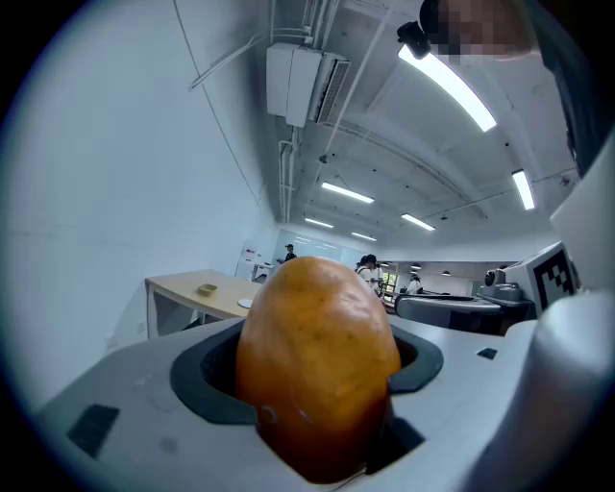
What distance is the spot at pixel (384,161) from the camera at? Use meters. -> 2.54
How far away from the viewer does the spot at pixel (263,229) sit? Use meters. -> 4.11
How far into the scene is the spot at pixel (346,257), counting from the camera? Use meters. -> 5.45
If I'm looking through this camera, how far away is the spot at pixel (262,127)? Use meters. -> 1.72
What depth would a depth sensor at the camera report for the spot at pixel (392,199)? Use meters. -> 3.80
